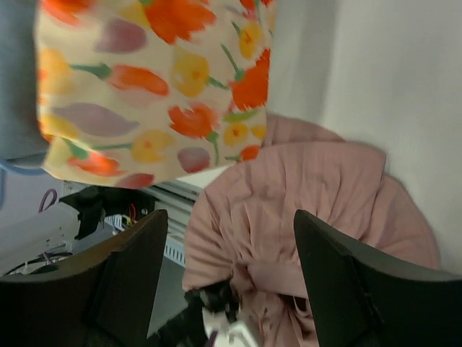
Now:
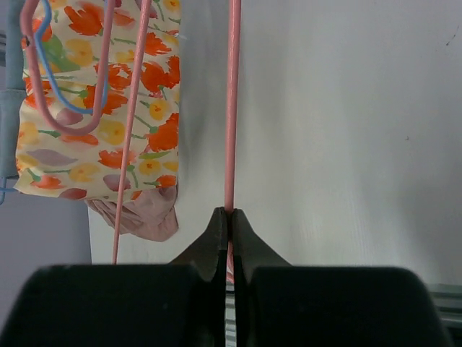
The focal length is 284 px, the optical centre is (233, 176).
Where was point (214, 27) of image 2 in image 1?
out of view
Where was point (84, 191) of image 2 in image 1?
moved
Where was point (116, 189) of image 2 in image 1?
moved
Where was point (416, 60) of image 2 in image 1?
out of view
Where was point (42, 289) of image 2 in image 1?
on the gripper
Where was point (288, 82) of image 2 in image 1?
out of view
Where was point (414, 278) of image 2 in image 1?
on the gripper
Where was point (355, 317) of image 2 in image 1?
on the gripper
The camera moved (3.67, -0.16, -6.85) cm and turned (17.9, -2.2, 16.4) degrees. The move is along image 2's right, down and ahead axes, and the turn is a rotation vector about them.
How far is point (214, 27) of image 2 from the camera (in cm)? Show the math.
Same point in image 1: out of view, so can't triangulate
Depth by eye ~ 57.1 cm
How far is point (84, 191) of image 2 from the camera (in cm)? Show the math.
Same point in image 1: it moved, so can't triangulate
Depth by eye ~ 30.8 cm
